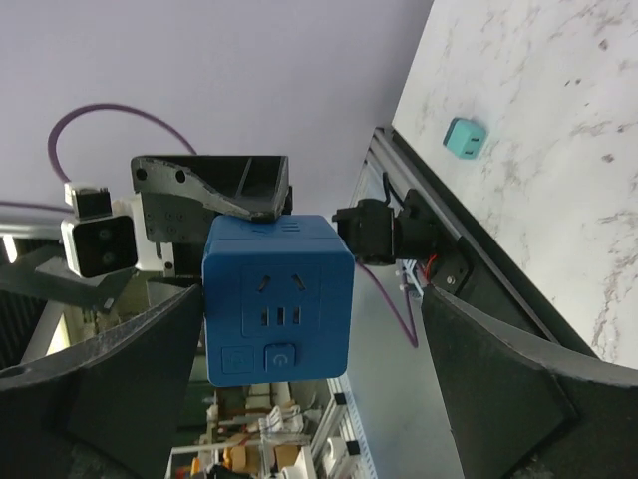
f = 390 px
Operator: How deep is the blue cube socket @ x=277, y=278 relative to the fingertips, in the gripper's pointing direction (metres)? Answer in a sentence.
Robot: Looking down the gripper's axis, the fingertips are behind the blue cube socket @ x=277, y=278 by 0.005 m.
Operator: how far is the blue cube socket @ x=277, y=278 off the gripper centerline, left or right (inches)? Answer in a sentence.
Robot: The side offset from the fingertips to the blue cube socket @ x=277, y=278 works out to 0.5 in to the left.
